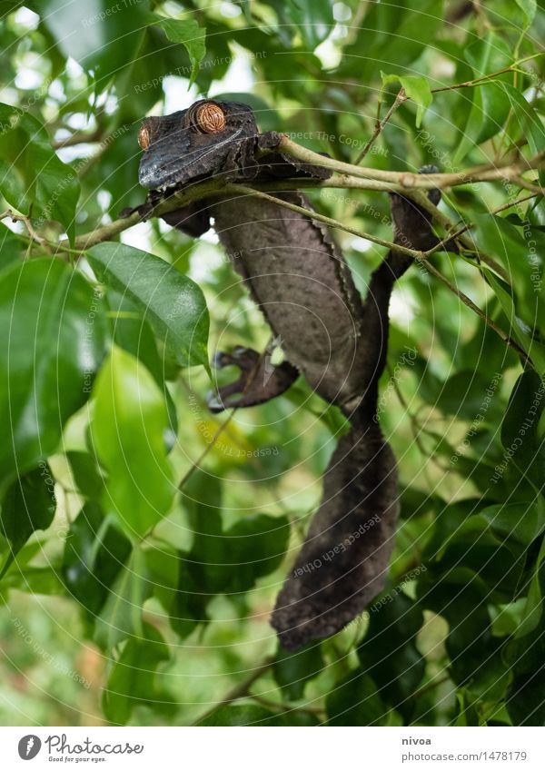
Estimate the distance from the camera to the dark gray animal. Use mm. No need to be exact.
465
